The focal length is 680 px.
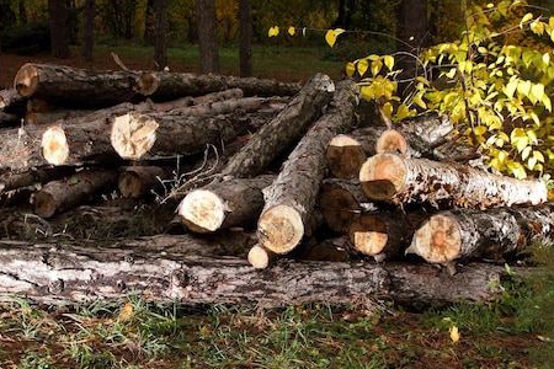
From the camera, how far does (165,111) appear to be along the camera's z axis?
304 inches

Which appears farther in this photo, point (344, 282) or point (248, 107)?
point (248, 107)

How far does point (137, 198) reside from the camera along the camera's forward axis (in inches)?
253

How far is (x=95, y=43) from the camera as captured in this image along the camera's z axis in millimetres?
32613

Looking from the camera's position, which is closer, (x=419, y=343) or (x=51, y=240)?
(x=419, y=343)

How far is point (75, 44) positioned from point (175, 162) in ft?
88.8

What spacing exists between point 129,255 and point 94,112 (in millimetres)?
3111

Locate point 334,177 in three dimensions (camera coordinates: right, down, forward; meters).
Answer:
(0.51, -0.06, 6.10)

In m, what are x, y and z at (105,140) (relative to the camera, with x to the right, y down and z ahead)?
(-1.57, -0.40, 6.15)

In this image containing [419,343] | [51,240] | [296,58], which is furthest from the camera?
[296,58]

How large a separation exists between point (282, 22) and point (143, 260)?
3802cm

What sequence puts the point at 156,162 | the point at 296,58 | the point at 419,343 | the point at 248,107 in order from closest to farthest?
the point at 419,343 → the point at 156,162 → the point at 248,107 → the point at 296,58

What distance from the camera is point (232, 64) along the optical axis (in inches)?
1008

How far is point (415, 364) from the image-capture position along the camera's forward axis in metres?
4.23

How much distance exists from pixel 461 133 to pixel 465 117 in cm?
119

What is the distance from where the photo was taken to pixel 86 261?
15.5 feet

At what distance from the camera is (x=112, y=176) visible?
6605 millimetres

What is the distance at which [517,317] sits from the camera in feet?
15.5

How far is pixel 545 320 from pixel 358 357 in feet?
6.24

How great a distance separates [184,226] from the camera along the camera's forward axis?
18.1 feet

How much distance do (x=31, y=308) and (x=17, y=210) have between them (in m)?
1.73

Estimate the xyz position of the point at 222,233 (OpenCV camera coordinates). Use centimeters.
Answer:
(-43, 38, 534)

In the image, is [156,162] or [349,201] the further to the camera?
[156,162]
